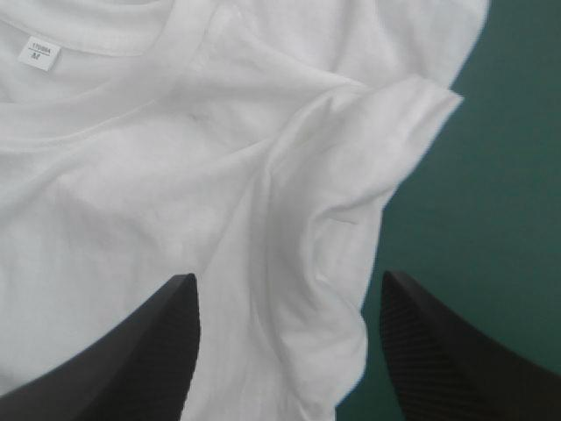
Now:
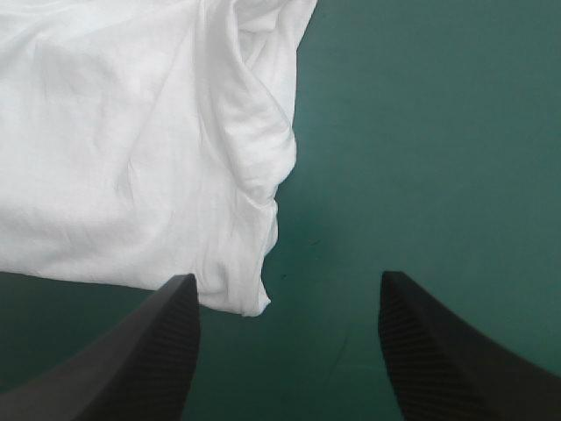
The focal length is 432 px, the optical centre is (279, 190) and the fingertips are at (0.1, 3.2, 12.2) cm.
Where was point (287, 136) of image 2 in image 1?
[357, 337]
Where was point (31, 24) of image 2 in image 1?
[54, 163]
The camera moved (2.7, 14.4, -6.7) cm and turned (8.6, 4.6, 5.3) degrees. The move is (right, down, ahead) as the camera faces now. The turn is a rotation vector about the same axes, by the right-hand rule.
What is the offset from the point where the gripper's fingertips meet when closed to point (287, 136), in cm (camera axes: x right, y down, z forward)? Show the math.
Same point in image 1: (357, 337)
Lens distortion: small
With the camera's turn undone = (357, 337) rotated by (-8.6, -4.6, -5.3) degrees = (342, 404)
Parallax in y = 404 - 136 = 268 px
Pixels from centre = 404 - 190 = 214 px
Depth = (focal length × move down - pixels from centre × move ahead) / parallax = (432 × 14.4 - 214 × (-6.7)) / 268 = (6220.8 - (-1433.8)) / 268 = 7654.6 / 268 = 28.6 cm
Right of the camera = (x - centre x) × depth / focal length = (287 - 279) × 28.6 / 432 = 0.5 cm
Down from the camera = (y - centre y) × depth / focal length = (136 - 190) × 28.6 / 432 = -3.6 cm
From the fingertips = (right, down, depth) - fingertips = (0.5, -3.6, 28.6) - (0.1, 3.2, 12.2) = (0.4, -6.8, 16.4) cm
Between the fingers? no
